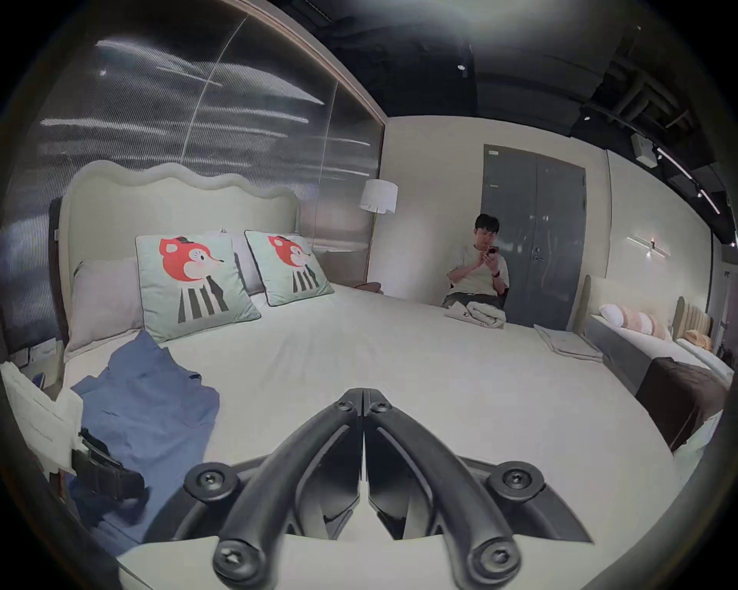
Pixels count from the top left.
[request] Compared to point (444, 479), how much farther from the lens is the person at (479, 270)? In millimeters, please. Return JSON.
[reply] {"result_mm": 1438}
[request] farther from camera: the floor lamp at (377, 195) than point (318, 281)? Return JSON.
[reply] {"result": true}
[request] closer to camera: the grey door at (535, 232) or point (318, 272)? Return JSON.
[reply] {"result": "point (318, 272)"}
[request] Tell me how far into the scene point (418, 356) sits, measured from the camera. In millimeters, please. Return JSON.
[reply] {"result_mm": 603}
